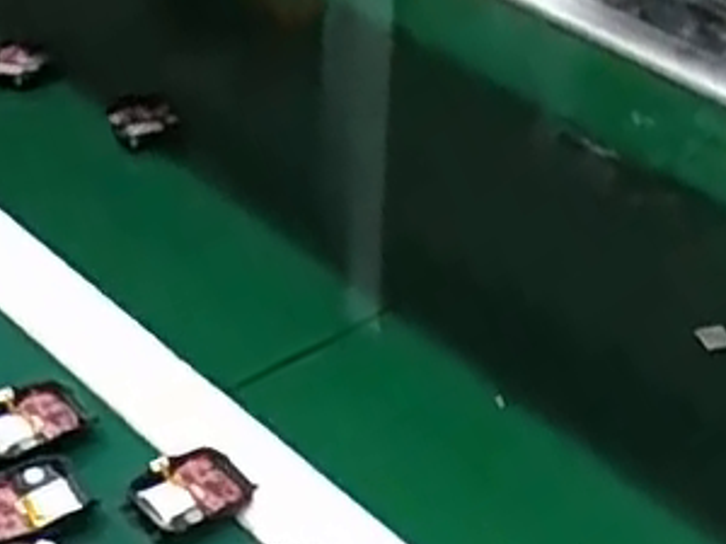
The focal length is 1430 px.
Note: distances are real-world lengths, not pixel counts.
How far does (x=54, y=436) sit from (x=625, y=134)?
1.707ft

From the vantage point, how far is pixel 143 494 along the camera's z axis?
569mm

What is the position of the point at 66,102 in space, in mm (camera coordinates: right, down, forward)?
(-189, -108, 928)

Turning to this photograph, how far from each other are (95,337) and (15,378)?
0.171ft

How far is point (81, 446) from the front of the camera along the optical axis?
0.59 m

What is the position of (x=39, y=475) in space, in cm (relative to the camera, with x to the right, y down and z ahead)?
(-12.9, 8.2, 57.5)

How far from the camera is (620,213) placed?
3.427 ft

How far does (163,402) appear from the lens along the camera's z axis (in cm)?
64.0

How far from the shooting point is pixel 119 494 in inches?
22.53

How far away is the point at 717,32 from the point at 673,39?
3.4cm

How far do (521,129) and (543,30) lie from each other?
0.277 ft

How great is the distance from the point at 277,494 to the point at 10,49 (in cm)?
43.2

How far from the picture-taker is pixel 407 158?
1.14 meters

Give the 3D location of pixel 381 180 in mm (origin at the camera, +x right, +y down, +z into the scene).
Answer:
(15, -75, 1183)

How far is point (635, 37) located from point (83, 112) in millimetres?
364

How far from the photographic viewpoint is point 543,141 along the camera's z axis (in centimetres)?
105.3

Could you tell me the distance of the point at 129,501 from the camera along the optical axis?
57.1 cm

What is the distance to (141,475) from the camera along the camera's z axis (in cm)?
57.9
